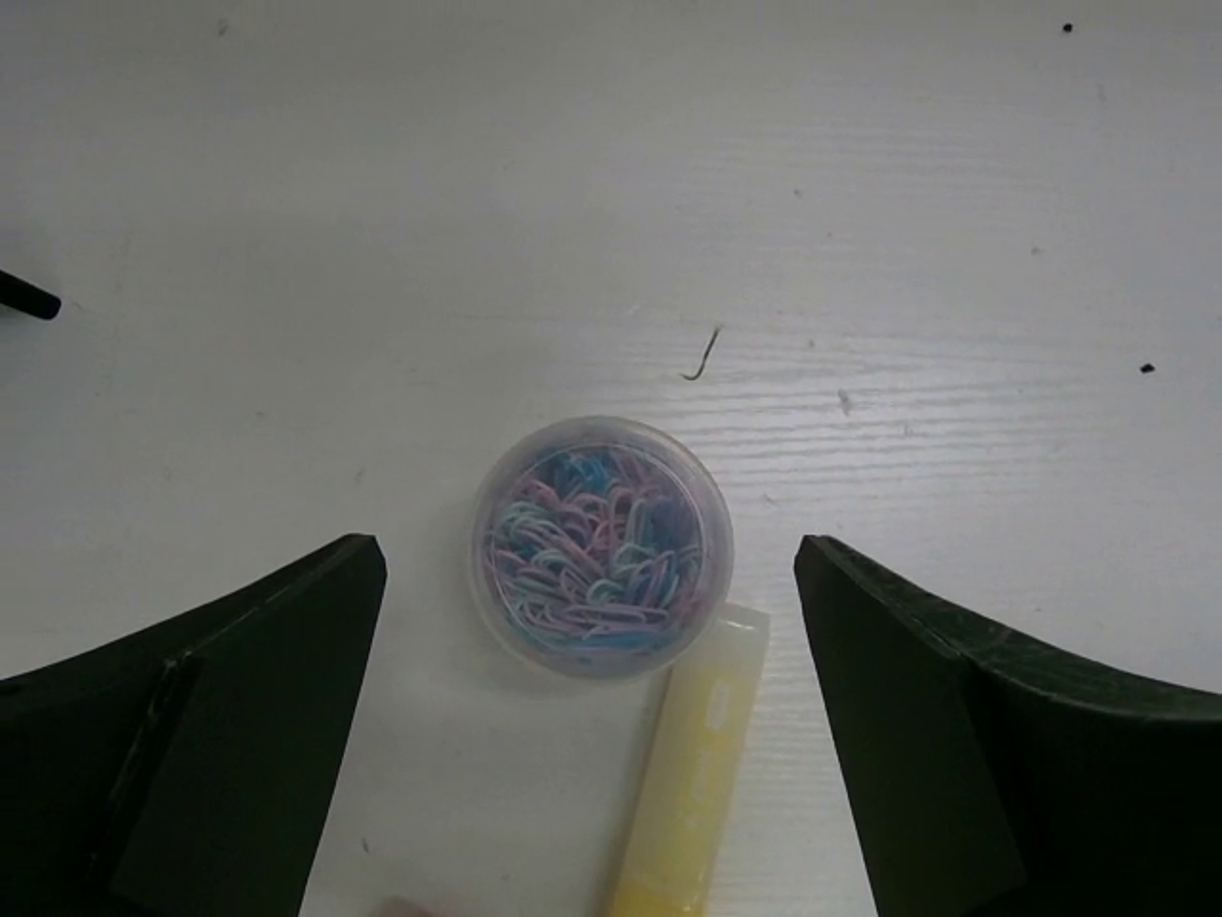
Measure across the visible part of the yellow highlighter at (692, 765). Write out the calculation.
Actual size ~ 2.5 cm
Endpoints: (649, 754), (734, 777)
Size in pixels = sqrt((734 - 649)**2 + (777 - 754)**2) = 88 px
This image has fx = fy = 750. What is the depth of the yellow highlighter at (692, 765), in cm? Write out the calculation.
Depth = focal length * actual size / size in pixels = 750 * 2.5 / 88 = 21.3 cm
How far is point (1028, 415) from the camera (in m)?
0.22
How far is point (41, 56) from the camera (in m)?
0.23
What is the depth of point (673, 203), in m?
0.23
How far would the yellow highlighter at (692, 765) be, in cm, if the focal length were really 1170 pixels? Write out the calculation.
Depth = focal length * actual size / size in pixels = 1170 * 2.5 / 88 = 33.2 cm
